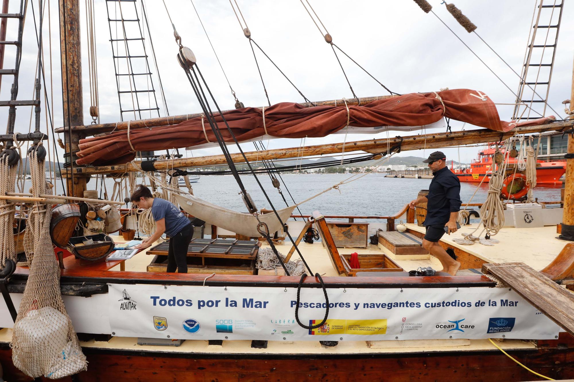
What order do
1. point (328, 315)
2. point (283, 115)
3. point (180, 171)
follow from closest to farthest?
point (328, 315) → point (283, 115) → point (180, 171)

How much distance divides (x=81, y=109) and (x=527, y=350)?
526cm

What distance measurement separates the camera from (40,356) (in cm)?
193

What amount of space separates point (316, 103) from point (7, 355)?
12.5 ft

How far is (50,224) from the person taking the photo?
228 centimetres

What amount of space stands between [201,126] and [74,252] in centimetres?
169

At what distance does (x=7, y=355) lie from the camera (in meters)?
2.24

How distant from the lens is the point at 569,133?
3.74 metres

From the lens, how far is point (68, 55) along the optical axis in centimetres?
327

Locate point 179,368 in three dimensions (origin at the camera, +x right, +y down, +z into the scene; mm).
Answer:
(-864, 1431, 2180)

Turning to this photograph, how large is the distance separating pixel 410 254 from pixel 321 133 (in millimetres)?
2636

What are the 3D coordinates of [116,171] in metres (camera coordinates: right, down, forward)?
(-2.03, -0.23, 3.24)

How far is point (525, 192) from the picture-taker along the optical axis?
5.59 meters

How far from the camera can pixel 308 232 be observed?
5.17m

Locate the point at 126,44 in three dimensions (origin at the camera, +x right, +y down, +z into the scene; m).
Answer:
(-4.62, -4.20, 7.79)

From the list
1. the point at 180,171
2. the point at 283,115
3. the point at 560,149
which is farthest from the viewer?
the point at 560,149

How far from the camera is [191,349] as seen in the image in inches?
85.3

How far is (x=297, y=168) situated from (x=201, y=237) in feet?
11.8

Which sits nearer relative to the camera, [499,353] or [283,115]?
[499,353]

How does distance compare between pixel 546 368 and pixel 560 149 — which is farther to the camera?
pixel 560 149

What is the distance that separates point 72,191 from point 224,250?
1.91 m

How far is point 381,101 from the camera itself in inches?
119
